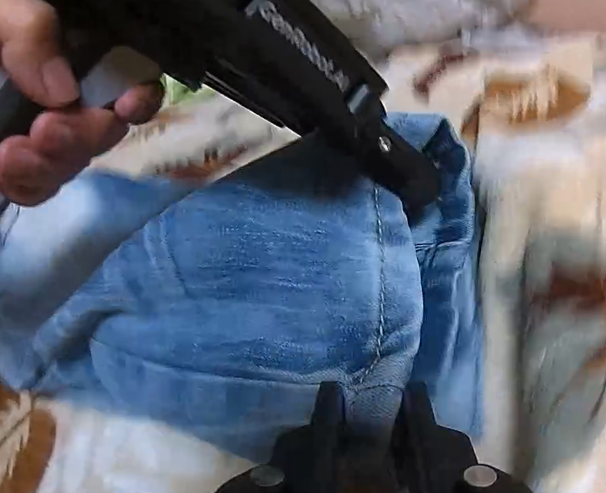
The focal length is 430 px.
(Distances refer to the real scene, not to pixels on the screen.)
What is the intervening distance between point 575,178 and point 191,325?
0.173 meters

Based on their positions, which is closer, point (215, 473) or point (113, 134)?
point (113, 134)

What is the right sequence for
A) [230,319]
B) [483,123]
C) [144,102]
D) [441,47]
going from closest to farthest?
[144,102] < [230,319] < [483,123] < [441,47]

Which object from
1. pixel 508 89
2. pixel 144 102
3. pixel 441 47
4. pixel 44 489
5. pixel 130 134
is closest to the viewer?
pixel 144 102

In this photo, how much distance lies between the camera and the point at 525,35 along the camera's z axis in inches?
17.73

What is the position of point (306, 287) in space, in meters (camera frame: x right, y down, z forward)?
(0.001, 0.013, 0.138)

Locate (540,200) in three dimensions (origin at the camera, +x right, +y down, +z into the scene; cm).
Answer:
(10.1, -2.2, 16.3)

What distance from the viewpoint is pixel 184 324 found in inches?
5.98

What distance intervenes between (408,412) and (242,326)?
65 millimetres

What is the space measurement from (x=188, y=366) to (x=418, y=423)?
8.9 centimetres

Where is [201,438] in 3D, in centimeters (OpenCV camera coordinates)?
(-4.6, 8.0, 16.7)

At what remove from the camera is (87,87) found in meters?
0.109

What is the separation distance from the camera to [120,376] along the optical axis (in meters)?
0.173

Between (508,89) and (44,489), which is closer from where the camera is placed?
(44,489)

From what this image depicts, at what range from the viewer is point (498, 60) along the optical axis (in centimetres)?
40.1

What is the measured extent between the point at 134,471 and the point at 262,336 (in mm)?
101

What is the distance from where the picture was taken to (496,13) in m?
0.432

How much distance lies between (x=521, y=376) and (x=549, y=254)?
0.162 ft

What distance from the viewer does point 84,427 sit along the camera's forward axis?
19.1 centimetres

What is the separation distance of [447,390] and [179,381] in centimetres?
10.0

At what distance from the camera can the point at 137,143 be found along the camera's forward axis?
491 mm

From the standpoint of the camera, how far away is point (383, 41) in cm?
45.7

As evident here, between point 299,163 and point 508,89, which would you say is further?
point 508,89
